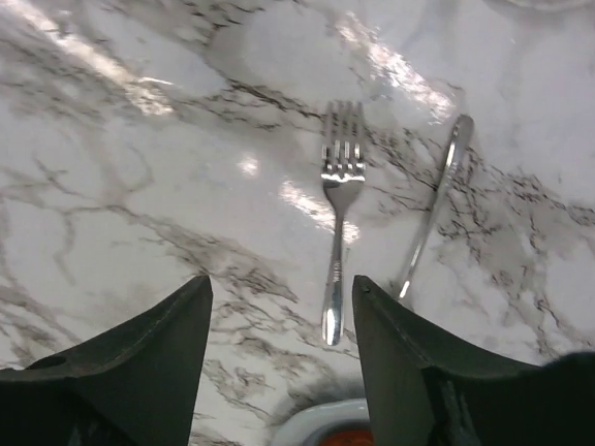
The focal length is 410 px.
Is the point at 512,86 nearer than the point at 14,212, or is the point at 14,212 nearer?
the point at 512,86

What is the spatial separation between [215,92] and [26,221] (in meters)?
0.15

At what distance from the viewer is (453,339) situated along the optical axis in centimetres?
8.8

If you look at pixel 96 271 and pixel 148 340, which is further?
pixel 96 271

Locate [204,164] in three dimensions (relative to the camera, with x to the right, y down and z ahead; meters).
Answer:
(-0.055, -0.034, 0.237)

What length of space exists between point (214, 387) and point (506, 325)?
8.89 inches

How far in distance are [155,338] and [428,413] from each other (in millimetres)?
59

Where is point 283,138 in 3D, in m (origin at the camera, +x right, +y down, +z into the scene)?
(-0.008, -0.047, 0.230)

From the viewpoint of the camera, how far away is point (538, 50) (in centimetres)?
20.6

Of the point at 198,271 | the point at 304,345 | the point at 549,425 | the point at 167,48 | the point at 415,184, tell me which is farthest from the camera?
the point at 304,345

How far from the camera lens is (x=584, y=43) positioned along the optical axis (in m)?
0.20

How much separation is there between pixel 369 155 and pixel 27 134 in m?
0.20

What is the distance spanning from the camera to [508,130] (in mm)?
224

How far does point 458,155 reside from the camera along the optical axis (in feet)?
0.75

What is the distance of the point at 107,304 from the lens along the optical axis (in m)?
0.28

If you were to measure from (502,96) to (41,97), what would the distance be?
0.822ft

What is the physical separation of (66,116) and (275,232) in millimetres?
136

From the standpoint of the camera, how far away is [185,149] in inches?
9.19

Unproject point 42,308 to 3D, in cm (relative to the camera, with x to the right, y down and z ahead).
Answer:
(-18.4, 6.1, 28.8)

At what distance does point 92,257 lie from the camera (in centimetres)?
26.8

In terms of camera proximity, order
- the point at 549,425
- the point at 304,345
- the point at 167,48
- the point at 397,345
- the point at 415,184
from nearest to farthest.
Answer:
the point at 549,425 → the point at 397,345 → the point at 167,48 → the point at 415,184 → the point at 304,345

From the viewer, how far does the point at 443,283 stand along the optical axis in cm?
27.0

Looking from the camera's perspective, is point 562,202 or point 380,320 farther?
point 562,202
